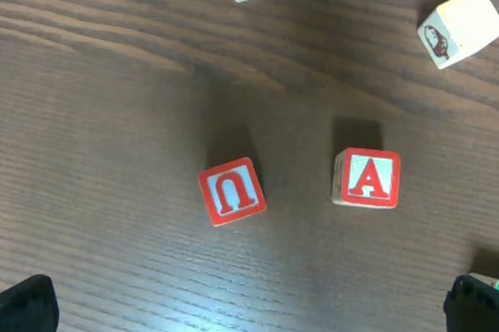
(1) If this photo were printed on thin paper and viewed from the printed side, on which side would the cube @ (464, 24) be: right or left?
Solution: right
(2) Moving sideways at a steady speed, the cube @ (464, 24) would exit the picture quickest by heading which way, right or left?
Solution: right
